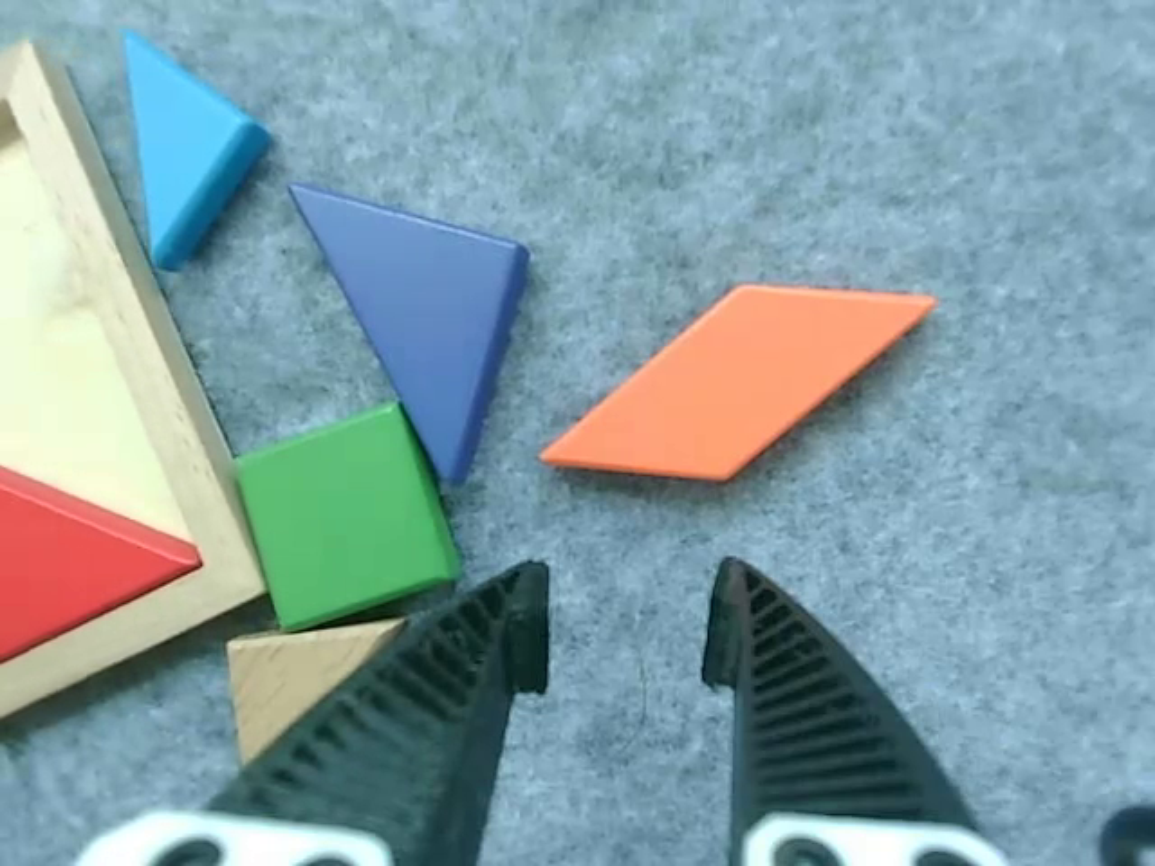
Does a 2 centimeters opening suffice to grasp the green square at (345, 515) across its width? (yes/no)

No.

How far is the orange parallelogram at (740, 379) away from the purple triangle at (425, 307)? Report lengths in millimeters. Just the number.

62

